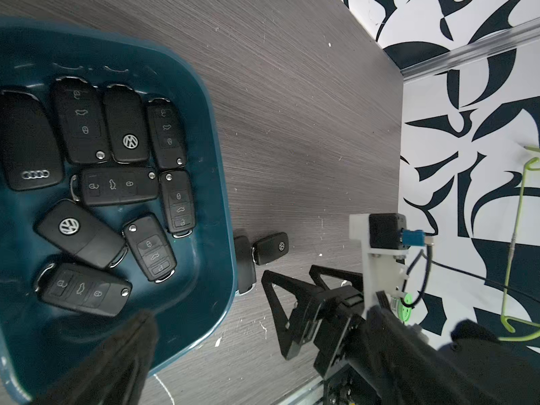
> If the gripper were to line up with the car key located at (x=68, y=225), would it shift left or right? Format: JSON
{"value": "left"}
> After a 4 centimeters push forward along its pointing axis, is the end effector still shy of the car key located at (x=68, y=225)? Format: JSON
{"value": true}
